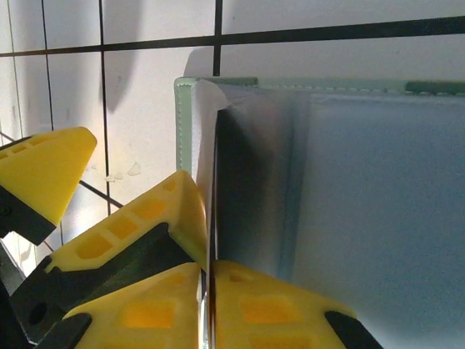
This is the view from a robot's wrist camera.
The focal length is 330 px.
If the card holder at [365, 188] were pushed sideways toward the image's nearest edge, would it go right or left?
right

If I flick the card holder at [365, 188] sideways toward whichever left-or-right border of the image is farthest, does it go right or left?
left

